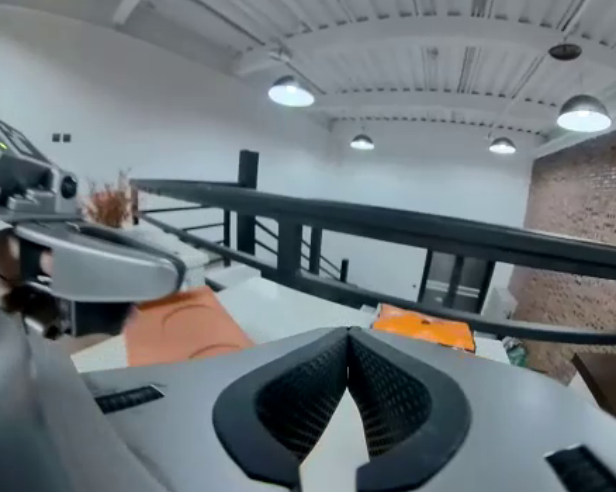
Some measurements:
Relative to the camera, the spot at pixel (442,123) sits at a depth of 6.77 meters.
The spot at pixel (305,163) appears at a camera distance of 8.23 meters.
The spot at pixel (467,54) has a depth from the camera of 2.58 meters.
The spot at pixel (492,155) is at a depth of 6.16 meters.
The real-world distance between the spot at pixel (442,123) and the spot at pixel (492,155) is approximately 2.55 meters.
